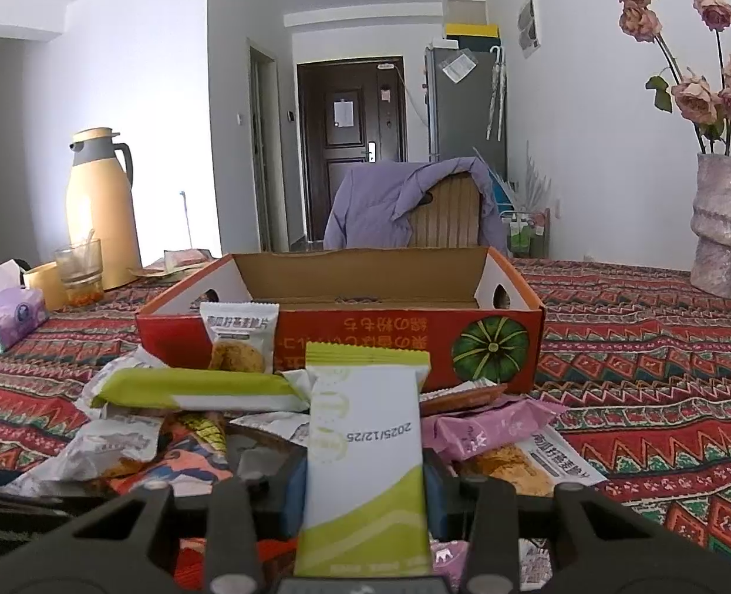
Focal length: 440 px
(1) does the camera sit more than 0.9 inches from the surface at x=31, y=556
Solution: Yep
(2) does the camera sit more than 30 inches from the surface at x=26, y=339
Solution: Nope
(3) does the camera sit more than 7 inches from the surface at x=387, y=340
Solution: Yep
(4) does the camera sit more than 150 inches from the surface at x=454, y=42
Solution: Nope
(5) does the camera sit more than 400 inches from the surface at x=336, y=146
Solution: Nope
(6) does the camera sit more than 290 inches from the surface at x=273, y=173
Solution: Nope
